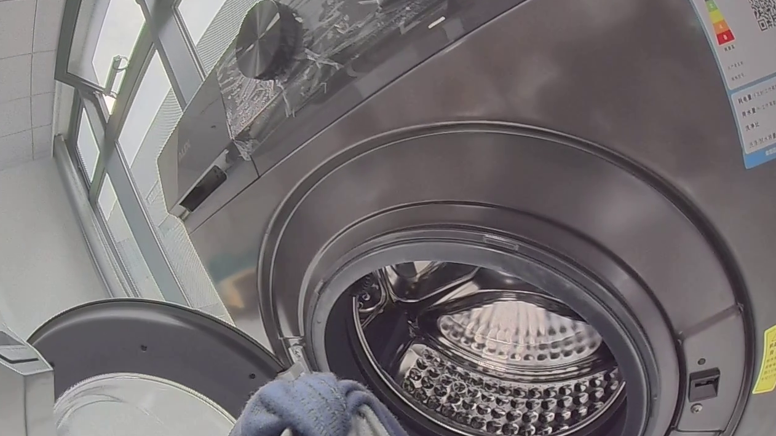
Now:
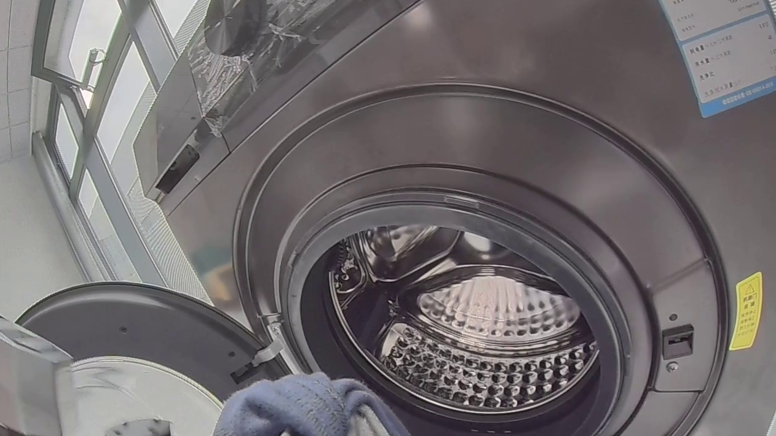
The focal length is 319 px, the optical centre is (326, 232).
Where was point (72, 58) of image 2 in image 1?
[95, 64]
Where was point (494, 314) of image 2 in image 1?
[514, 337]
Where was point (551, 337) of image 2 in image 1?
[572, 363]
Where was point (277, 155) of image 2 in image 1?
[307, 182]
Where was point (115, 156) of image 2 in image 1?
[135, 162]
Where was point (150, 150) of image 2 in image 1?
[174, 165]
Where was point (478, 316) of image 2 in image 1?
[498, 339]
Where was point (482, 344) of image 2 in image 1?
[501, 368]
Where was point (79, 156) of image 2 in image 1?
[100, 160]
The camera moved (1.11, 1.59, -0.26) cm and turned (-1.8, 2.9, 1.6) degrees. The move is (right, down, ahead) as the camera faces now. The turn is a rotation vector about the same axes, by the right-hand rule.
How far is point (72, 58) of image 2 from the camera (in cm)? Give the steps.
Match in image 1: (95, 64)
Lens distortion: too large to triangulate
Estimated depth ≈ 205.5 cm
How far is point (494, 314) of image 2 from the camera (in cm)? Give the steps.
Match in image 1: (514, 337)
Lens distortion: too large to triangulate
Estimated depth ≈ 50.6 cm
